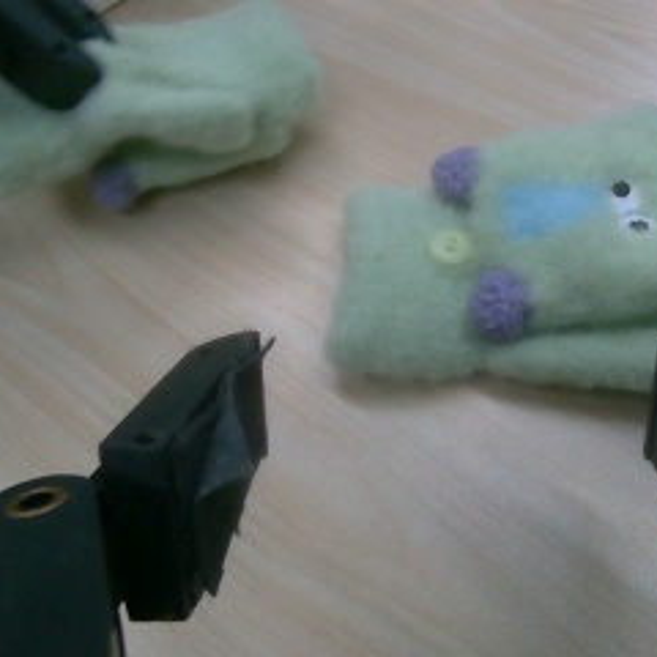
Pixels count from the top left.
**Question:** To push the pale-green button at x=447, y=245 off the nearer of the photo's left and right edges, which side of it do I poke, right or left?
**Answer:** left

**Question:** Which one is the better candidate to cover up the other by being placed over it, the small purple tuft at x=502, y=294 or the toy at x=592, y=239?
**Answer:** the toy

**Question:** If the small purple tuft at x=502, y=294 were set centered on the toy at x=592, y=239, would some of the toy at x=592, y=239 still show around it when seen from above?
**Answer:** yes

**Question:** In the camera image, which way should you not move to go from the toy at x=592, y=239 toward the pale-green button at x=447, y=245, right or left?
**Answer:** right

